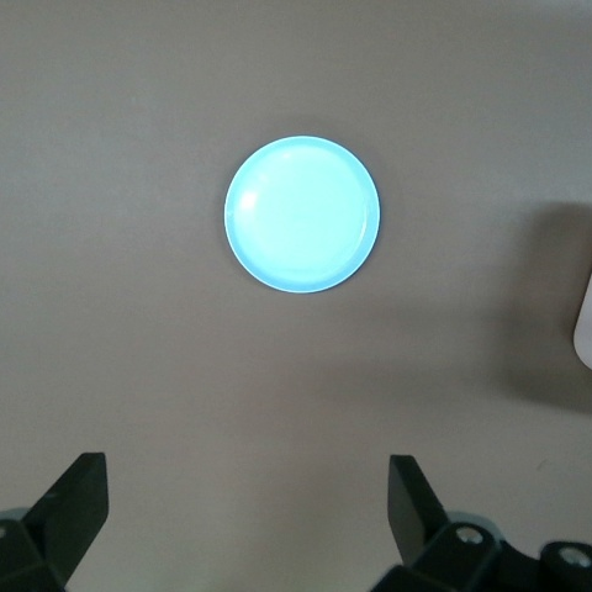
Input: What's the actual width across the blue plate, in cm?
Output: 18.6 cm or so.
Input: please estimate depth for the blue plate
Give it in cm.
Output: Roughly 58.5 cm.
